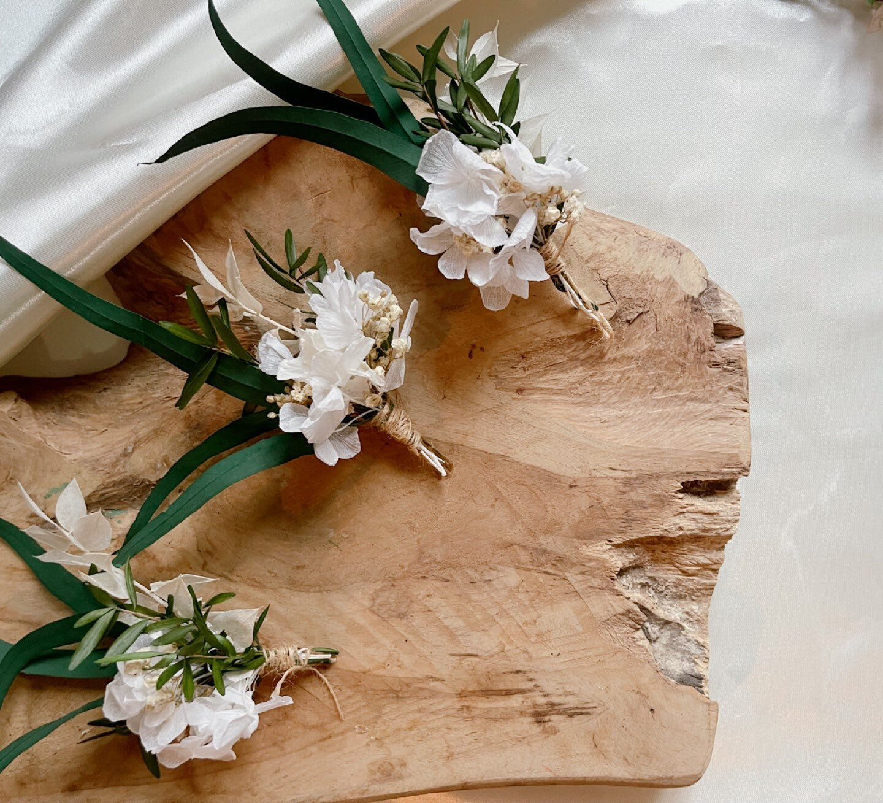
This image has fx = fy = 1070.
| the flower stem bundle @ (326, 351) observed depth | 34.9 centimetres |
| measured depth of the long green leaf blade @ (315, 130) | 37.3 centimetres |
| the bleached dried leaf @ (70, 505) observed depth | 35.9 centimetres |
